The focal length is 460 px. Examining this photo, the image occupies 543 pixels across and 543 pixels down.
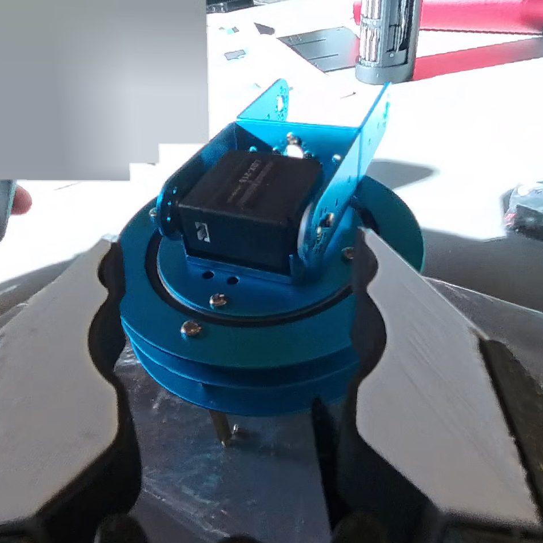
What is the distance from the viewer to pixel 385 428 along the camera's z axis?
2.89 inches

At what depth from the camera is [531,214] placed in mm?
286

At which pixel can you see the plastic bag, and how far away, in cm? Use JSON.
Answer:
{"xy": [230, 484], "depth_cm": 18.4}

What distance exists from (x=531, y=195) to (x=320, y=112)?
19.5 cm

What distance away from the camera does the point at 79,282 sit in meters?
0.104

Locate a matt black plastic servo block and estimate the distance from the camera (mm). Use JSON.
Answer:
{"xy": [244, 220], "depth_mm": 149}

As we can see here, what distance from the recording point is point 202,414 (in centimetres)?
20.9

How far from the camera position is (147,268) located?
17.2 centimetres

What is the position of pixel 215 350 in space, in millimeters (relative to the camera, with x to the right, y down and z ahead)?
(-18, 25, 142)

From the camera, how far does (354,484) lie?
0.074 metres

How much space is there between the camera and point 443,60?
0.478 metres

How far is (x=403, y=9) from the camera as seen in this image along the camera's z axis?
1.347 feet

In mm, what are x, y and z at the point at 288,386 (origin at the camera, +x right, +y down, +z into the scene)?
(5, 36, 145)

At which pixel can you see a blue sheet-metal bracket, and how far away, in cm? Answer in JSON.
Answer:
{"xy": [354, 146], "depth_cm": 17.5}
